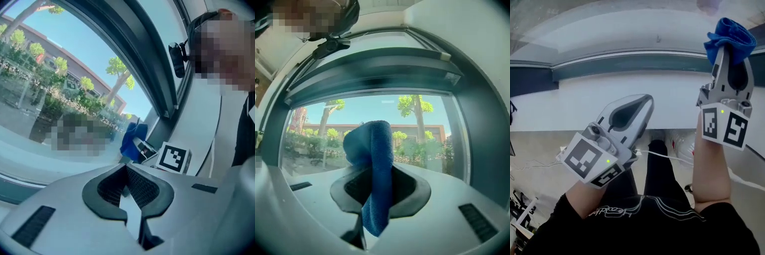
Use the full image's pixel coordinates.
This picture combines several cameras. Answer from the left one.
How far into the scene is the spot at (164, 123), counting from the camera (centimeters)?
It's about 47.1 centimeters away.
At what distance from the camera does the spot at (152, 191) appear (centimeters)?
It's about 5.8 centimeters away.
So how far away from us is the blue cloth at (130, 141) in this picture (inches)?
The depth is 10.7 inches.
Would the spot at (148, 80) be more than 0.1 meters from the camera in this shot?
Yes.
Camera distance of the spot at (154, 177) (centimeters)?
It's 6.8 centimeters away.
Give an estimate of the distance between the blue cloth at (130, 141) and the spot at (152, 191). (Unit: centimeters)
Around 21.5 centimeters.
